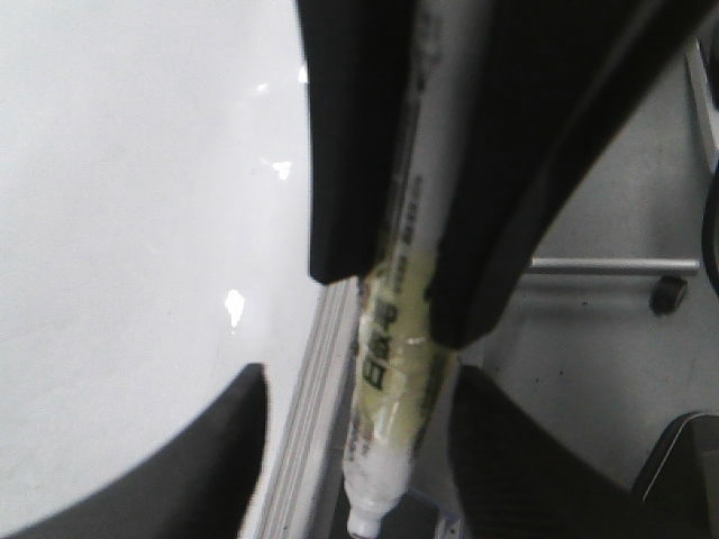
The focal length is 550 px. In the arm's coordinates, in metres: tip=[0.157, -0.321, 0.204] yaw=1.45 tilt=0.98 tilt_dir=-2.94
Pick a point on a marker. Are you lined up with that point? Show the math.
Marker: at (388, 383)
Where the gripper would land if lowered straight down: (358, 404)
Offset right in the image ≈ 0.012 m
Offset up in the image ≈ -0.002 m
Image right, in the arm's axes = (cos(yaw), sin(yaw)) = (cos(1.45), sin(1.45)) = (0.121, 0.993)
Image up, in the arm's axes = (-sin(yaw), cos(yaw)) = (-0.993, 0.121)
Move = offset right × image right + offset up × image up = 0.012 × (0.121, 0.993) + (-0.002) × (-0.993, 0.121) = (0.003, 0.012) m
Target = tip + move = (0.157, -0.321) + (0.003, 0.012) = (0.160, -0.309) m
Distance to move = √(0.003² + 0.012²) = 0.012 m
Lined up (within 0.02 m)? 0.012 < 0.02, so yes
